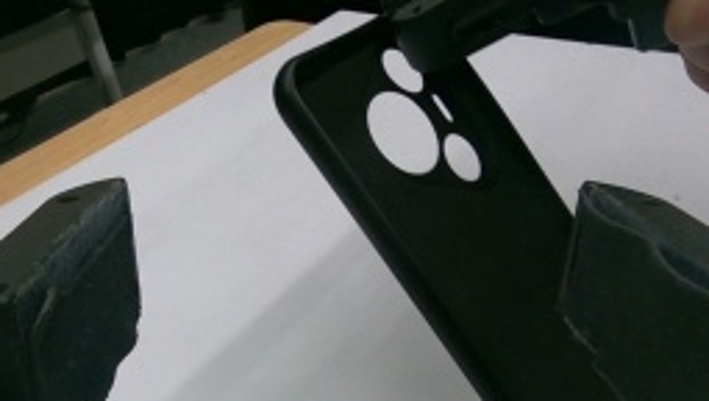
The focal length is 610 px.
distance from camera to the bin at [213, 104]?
Not found.
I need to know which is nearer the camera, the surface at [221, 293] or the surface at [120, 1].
The surface at [221, 293].
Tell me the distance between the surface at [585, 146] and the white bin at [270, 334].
White bin not found.
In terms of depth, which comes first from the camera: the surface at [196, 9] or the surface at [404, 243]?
The surface at [404, 243].
